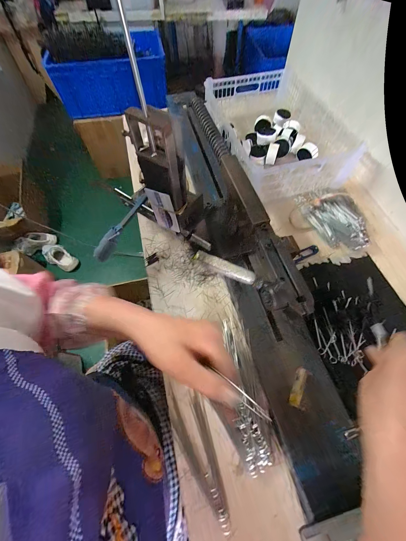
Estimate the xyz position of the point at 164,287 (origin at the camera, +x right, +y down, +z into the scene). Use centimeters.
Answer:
(-8.2, 3.6, 44.6)

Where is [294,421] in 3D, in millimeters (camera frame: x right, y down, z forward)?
(141, 232, 322)

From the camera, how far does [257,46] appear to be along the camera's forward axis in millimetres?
1462

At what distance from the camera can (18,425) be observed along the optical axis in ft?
0.50

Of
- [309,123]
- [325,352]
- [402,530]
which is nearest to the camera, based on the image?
[402,530]

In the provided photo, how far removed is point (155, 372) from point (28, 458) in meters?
0.29

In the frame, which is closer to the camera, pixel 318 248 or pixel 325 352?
pixel 325 352

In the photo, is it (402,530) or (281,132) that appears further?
(281,132)

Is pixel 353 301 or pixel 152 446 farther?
pixel 353 301

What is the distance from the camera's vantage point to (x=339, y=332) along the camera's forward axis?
0.37 m

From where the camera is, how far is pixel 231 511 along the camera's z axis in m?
0.29

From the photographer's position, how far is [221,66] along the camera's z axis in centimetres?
175.6

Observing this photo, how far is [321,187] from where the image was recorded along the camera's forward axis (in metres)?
0.53

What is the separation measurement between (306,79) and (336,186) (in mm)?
362

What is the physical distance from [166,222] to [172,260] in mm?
95

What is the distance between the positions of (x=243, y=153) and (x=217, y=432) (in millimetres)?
635

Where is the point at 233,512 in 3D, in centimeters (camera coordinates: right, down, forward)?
(4.3, 34.0, 29.4)

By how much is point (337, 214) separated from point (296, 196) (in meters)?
0.11

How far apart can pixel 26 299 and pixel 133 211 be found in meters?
0.25

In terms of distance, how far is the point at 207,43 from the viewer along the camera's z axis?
161.6cm

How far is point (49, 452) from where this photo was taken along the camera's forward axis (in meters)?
0.15

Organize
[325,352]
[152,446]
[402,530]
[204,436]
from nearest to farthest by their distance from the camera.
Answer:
[402,530], [152,446], [204,436], [325,352]

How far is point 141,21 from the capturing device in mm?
975
